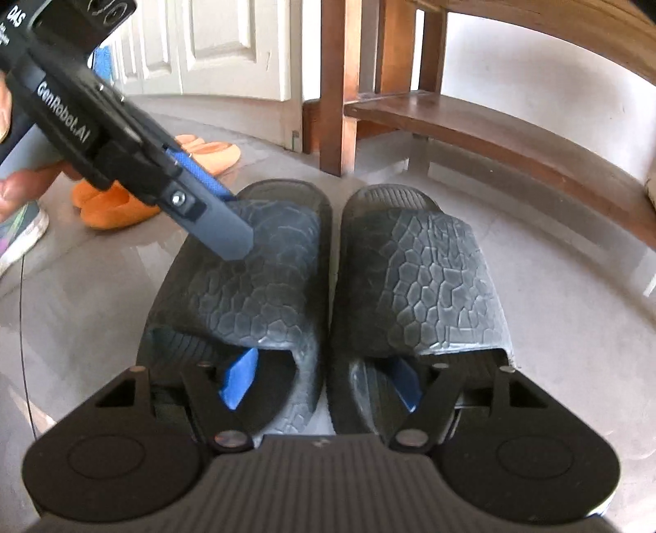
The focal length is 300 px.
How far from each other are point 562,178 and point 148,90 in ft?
3.589

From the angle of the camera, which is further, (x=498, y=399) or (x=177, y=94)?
(x=177, y=94)

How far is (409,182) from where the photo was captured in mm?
408

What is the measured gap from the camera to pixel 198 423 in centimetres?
6.3

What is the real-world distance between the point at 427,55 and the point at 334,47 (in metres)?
0.303

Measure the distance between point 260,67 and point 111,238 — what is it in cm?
32.4

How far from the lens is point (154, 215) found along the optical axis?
13.55 inches

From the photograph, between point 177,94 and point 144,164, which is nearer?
point 144,164

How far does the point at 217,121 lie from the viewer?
22.37 inches

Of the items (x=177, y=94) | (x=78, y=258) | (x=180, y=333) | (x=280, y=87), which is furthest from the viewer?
(x=177, y=94)

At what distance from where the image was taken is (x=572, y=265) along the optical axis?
0.283 meters

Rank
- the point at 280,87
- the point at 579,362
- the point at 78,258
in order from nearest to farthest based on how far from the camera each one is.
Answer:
the point at 579,362 → the point at 78,258 → the point at 280,87

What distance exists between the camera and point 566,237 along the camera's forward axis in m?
0.329

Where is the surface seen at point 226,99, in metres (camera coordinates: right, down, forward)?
(-0.195, -0.358, 0.495)

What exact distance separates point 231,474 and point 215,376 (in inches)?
1.83

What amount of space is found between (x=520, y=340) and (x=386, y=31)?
1.458ft

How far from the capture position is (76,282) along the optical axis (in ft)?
0.822

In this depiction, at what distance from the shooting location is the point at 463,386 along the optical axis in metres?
0.081

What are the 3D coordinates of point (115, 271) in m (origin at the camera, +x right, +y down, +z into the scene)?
(-0.220, -0.012, 0.265)

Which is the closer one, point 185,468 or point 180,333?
point 185,468

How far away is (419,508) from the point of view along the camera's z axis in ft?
0.127

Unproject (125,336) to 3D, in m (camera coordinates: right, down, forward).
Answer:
(-0.161, 0.043, 0.205)
